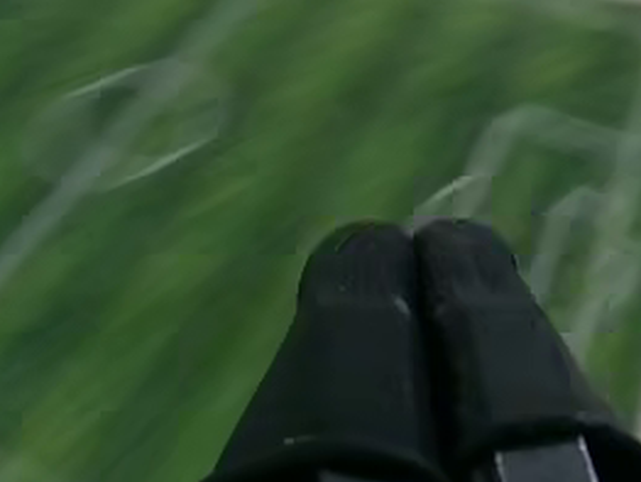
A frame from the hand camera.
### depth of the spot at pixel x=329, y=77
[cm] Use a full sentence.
The spot at pixel x=329, y=77 has a depth from the camera of 21.8 cm.

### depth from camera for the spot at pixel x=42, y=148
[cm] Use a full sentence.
The z-distance from the camera to the spot at pixel x=42, y=148 is 19.8 cm.

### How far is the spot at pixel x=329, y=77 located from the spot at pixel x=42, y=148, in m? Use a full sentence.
The estimated distance from the spot at pixel x=42, y=148 to the spot at pixel x=329, y=77 is 0.065 m.

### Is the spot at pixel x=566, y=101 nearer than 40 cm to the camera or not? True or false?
True.

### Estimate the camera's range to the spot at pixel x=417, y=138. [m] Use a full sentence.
The spot at pixel x=417, y=138 has a depth from the camera of 0.202 m.

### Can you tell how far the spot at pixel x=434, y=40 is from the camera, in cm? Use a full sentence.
The distance from the camera to the spot at pixel x=434, y=40 is 22.9 cm.

